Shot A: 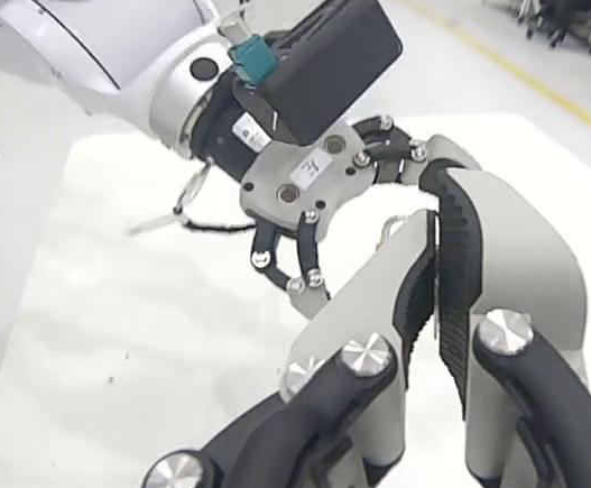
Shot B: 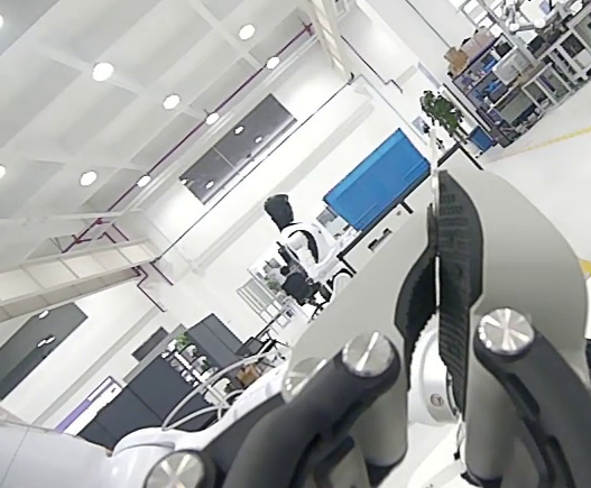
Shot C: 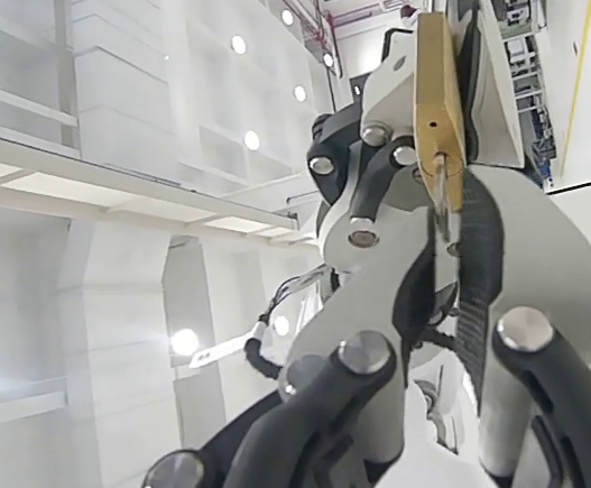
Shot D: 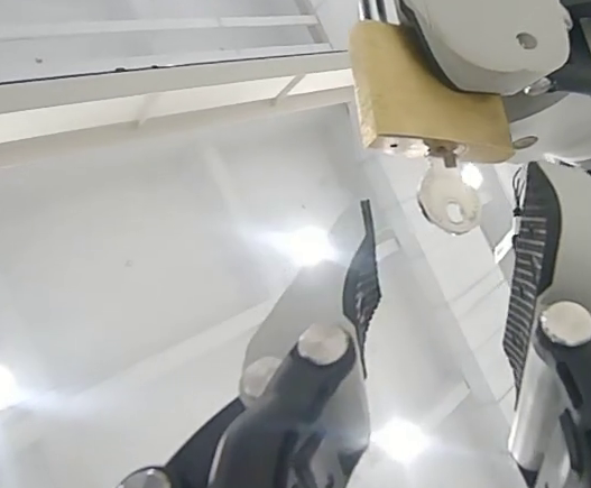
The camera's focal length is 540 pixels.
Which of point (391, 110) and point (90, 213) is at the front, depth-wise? Point (391, 110)
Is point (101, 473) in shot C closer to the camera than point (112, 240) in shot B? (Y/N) Y
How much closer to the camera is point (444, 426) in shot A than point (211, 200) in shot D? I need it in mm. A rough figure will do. 2965 millimetres
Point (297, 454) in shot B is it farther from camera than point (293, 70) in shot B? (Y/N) N
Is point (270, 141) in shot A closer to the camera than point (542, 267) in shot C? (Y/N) N
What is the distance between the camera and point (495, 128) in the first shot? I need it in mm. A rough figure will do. 721 millimetres
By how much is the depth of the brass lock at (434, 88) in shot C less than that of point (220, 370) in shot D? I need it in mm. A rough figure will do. 2804 millimetres
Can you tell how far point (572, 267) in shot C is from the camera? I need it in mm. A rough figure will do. 102 millimetres
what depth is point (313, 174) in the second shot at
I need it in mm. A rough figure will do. 7264 millimetres
